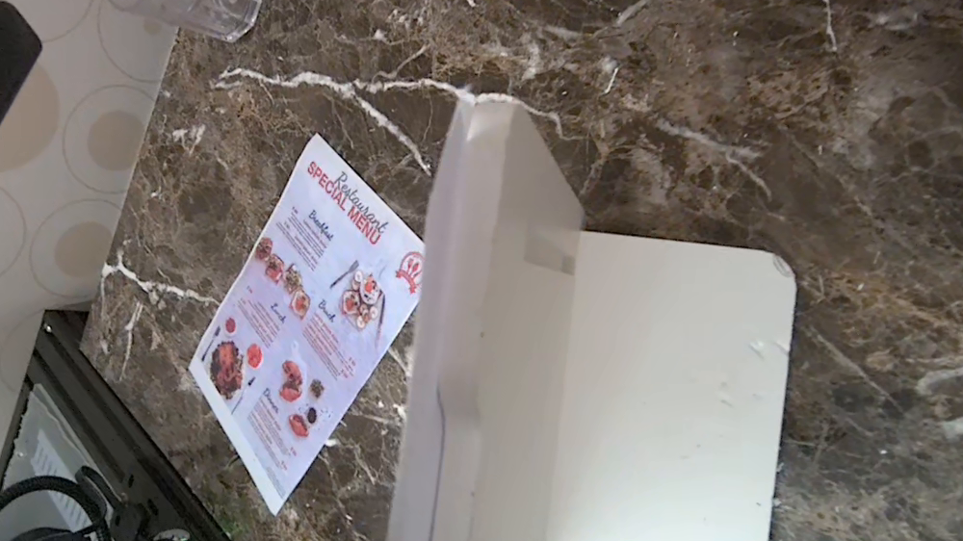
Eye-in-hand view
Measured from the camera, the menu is 43.9 cm away.
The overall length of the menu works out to 20.7 cm.
